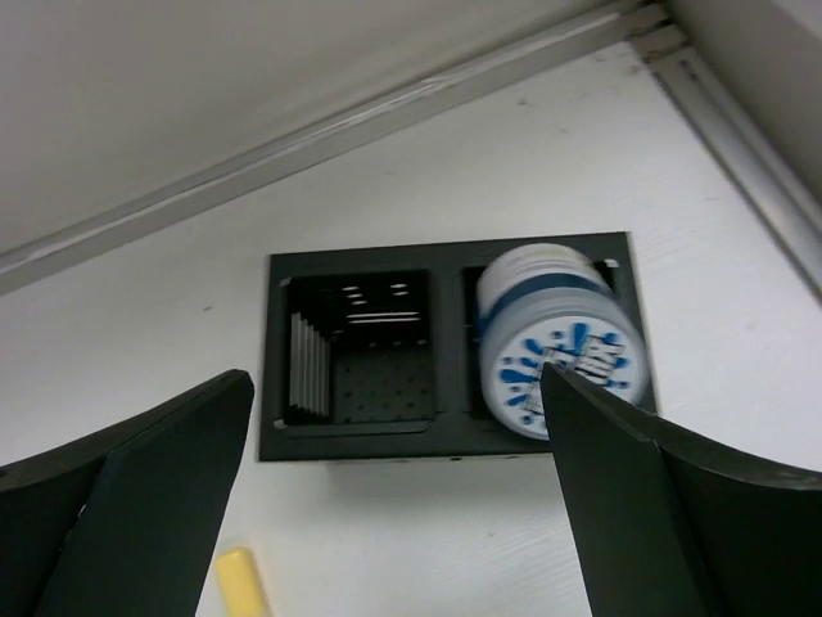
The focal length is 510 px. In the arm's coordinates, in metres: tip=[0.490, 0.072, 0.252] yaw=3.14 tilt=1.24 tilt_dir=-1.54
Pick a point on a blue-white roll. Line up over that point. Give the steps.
Blue-white roll: at (549, 309)
Where the gripper would land: (425, 425)
Gap right in the picture: about 0.053 m
Gap up in the picture: about 0.035 m
Picture right, in the arm's axes = (cos(yaw), sin(yaw)) = (cos(3.14), sin(3.14)) = (-1.000, 0.002)
Picture up, in the arm's axes = (-sin(yaw), cos(yaw)) = (-0.002, -1.000)
Move = gap right * picture right + gap up * picture up = 0.053 * (-1.000, 0.002) + 0.035 * (-0.002, -1.000) = (-0.053, -0.035) m
Target = tip + move = (0.490, 0.072) + (-0.053, -0.035) = (0.437, 0.037) m
Distance to move = sqrt((-0.053)^2 + (-0.035)^2) = 0.064 m
Lined up before the move (within 0.02 m)? 0.064 >= 0.02, so no
